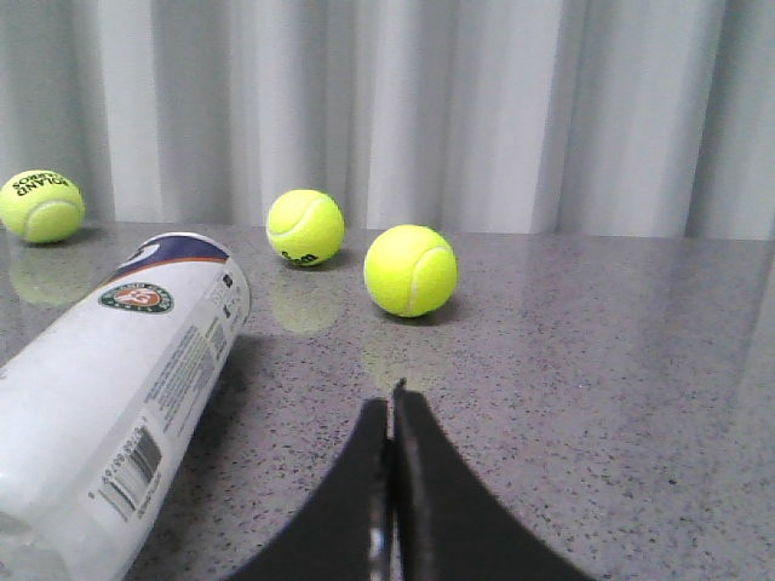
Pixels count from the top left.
- What direction, left or right, puts the gripper in line with the ball at column 409, row 265?
A) left
B) right
- B
- How much approach distance remains between the fingertips and the ball at column 409, row 265?
A) 19 cm
B) 8 cm
C) 28 cm
D) 12 cm
- C
